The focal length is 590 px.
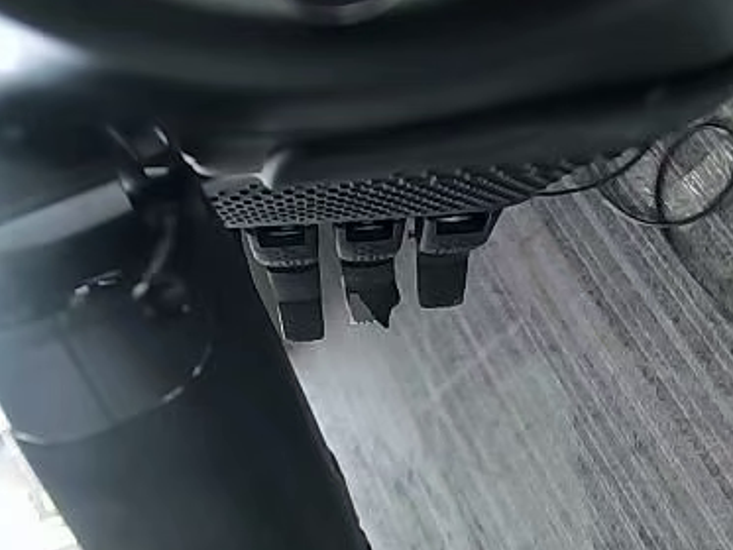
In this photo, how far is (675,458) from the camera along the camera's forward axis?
0.748m

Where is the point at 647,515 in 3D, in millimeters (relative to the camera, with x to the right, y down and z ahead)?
(364, 315, 782)

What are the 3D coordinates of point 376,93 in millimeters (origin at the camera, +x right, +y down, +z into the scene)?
(1, -17, 63)

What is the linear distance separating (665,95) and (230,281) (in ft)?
0.175

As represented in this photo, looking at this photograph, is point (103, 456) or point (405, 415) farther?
point (405, 415)

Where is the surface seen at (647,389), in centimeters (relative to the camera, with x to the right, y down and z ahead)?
(34.6, 14.6, 77.2)

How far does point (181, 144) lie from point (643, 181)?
2.538 feet

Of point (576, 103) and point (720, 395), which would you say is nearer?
point (576, 103)

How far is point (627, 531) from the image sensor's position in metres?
0.808

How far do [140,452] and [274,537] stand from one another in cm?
2.2

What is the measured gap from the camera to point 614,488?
2.691ft

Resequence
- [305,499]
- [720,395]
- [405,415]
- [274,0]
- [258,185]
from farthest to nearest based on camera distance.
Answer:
[405,415], [720,395], [258,185], [305,499], [274,0]

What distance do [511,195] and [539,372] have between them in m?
0.837

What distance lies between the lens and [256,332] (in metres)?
0.084

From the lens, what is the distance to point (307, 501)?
0.266 ft

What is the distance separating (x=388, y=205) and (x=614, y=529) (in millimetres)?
862

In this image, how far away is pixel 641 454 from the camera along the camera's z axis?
785mm

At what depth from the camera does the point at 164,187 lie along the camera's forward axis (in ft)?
0.239

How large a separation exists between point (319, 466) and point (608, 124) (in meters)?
0.056

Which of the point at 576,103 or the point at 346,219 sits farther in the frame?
the point at 346,219

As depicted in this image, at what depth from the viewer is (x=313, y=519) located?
0.268 feet

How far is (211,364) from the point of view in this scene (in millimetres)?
76

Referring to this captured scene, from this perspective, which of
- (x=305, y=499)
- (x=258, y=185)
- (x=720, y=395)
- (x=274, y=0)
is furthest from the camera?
(x=720, y=395)
